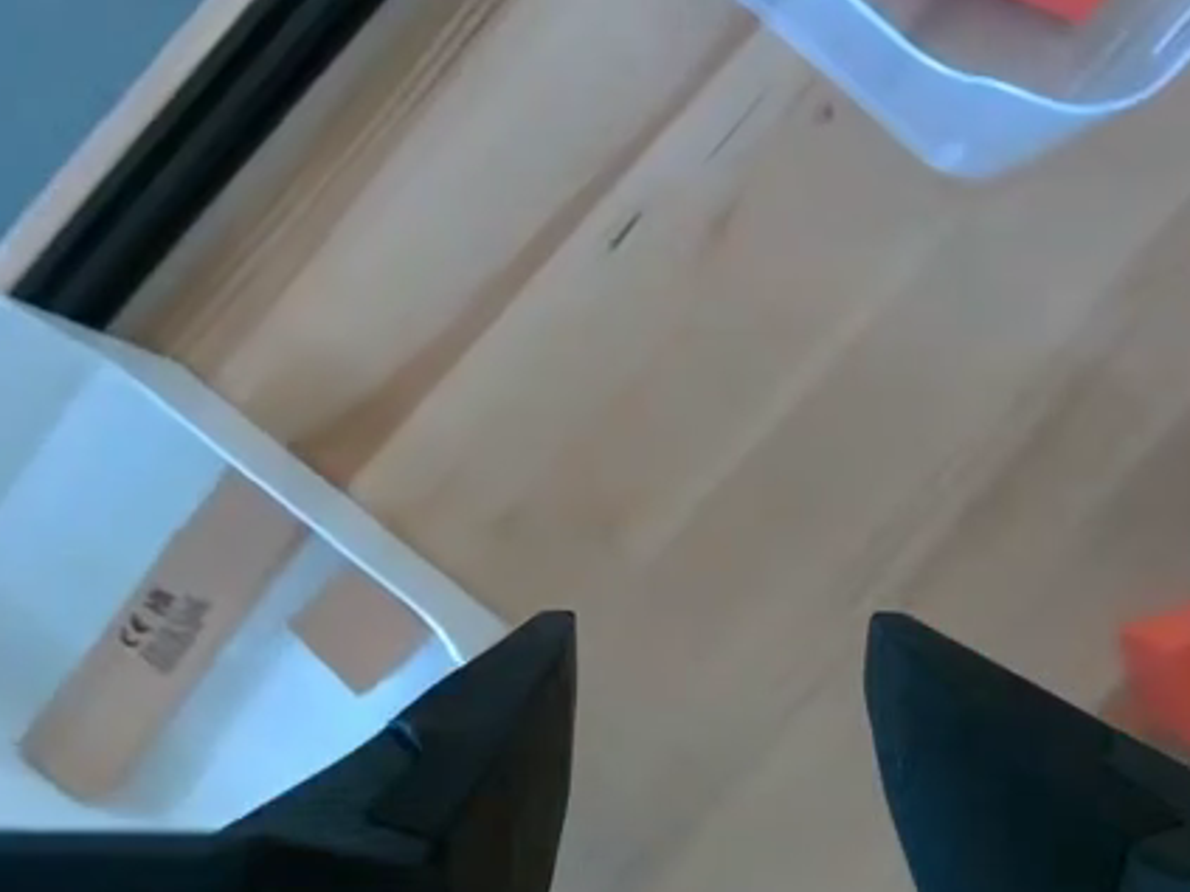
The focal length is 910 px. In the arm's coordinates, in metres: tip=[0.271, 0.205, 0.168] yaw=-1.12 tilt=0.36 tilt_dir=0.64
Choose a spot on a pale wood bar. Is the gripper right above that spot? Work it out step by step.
Pale wood bar: at (142, 665)
Going straight down, the gripper lands at: (727, 563)
Error right in the image: about -0.183 m
Error up in the image: about -0.031 m
Image right, in the arm's axes = (cos(yaw), sin(yaw)) = (cos(-1.12), sin(-1.12)) = (0.436, -0.900)
Image up, in the arm's axes = (-sin(yaw), cos(yaw)) = (0.900, 0.436)
Move = error right * image right + error up * image up = -0.183 * (0.436, -0.900) + (-0.031) * (0.900, 0.436) = (-0.108, 0.151) m
Goal = tip + move = (0.271, 0.205) + (-0.108, 0.151) = (0.163, 0.356) m
Length of the move = sqrt((-0.108)^2 + 0.151^2) = 0.186 m
Lined up (within 0.02 m)? 0.186 >= 0.02, so no
